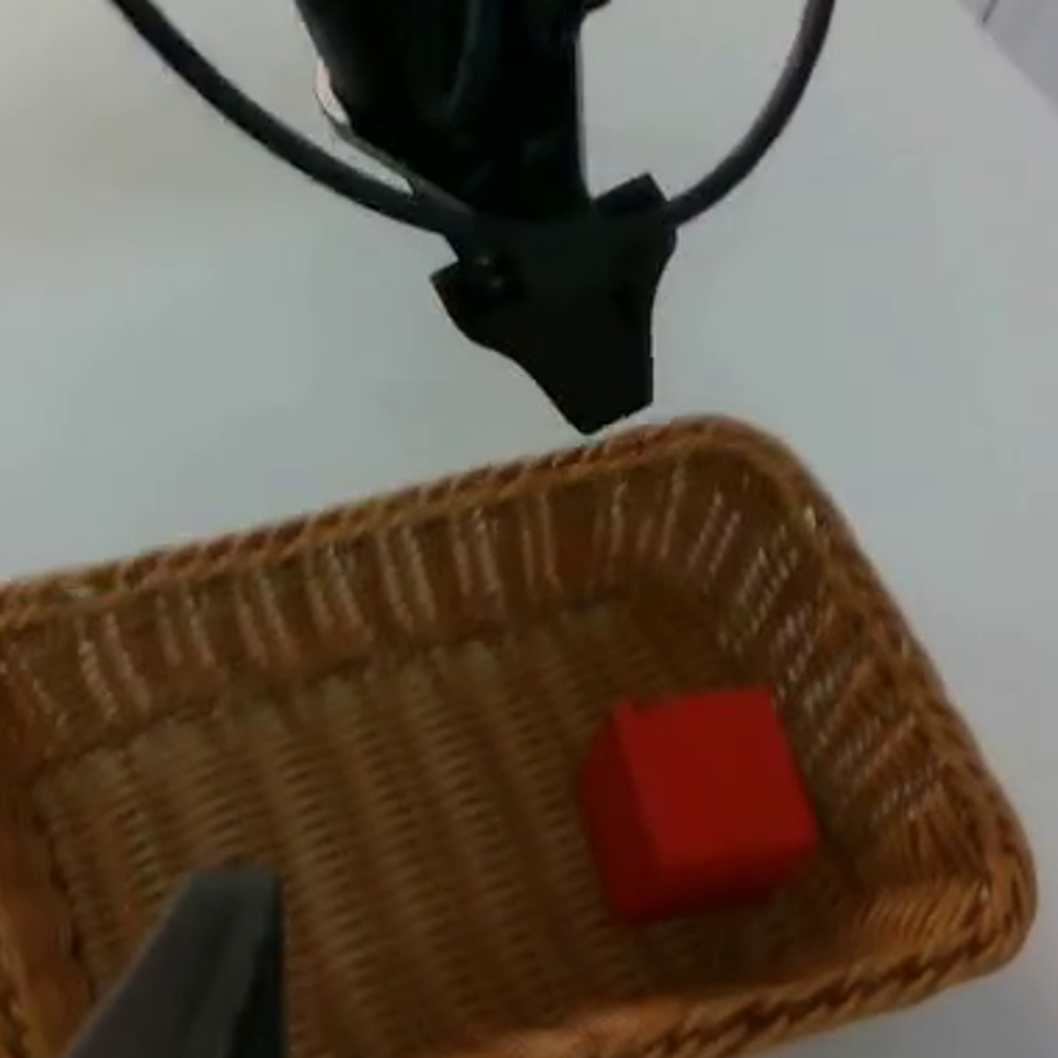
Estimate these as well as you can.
Can you estimate how far the basket at [353, 699] is from the block at [696, 805]? Answer: 120 millimetres
The block: how wide? Answer: 66 millimetres
Estimate the camera's range to the block. Answer: 482 millimetres
